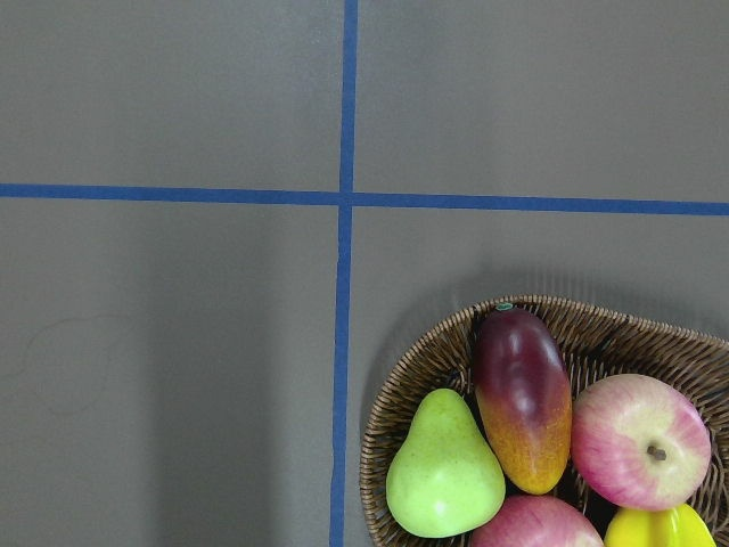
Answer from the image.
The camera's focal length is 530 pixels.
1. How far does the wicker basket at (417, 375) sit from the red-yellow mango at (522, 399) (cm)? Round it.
Just about 8 centimeters.
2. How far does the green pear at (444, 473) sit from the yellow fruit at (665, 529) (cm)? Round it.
Just about 14 centimeters.
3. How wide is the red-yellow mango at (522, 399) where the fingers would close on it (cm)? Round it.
6 centimeters wide.
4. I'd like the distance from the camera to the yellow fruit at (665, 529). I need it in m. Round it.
About 0.32 meters.
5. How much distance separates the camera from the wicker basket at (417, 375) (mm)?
Somewhere near 364 millimeters.
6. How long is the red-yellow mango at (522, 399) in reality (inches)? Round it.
That's around 5 inches.
